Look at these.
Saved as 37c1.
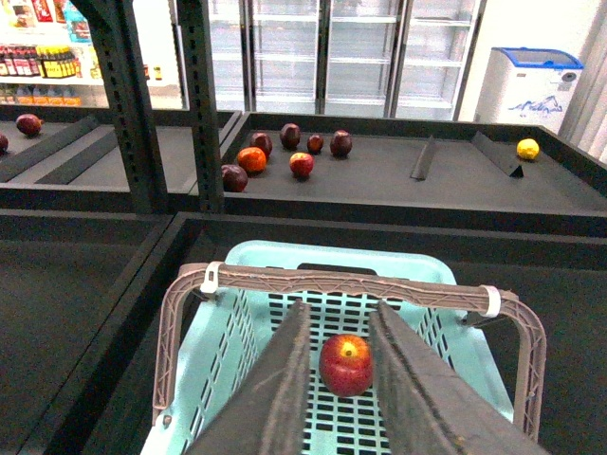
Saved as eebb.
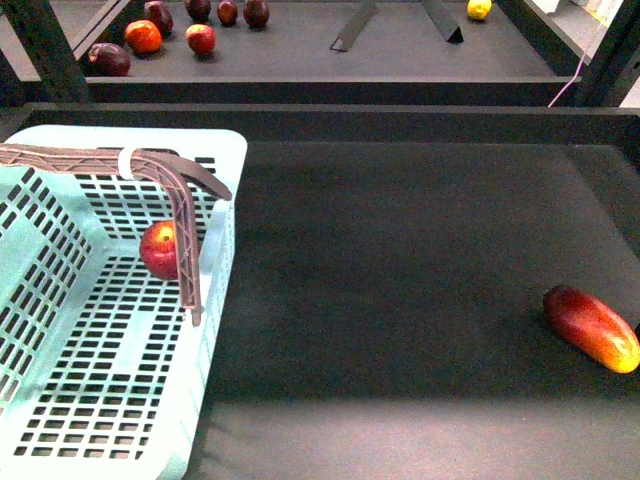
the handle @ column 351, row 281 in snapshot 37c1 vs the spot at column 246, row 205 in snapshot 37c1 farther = The spot at column 246, row 205 in snapshot 37c1.
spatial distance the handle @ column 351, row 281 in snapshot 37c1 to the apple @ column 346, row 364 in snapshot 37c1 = 8 in.
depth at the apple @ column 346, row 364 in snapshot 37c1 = 18 in.
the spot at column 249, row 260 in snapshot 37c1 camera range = 20 in.
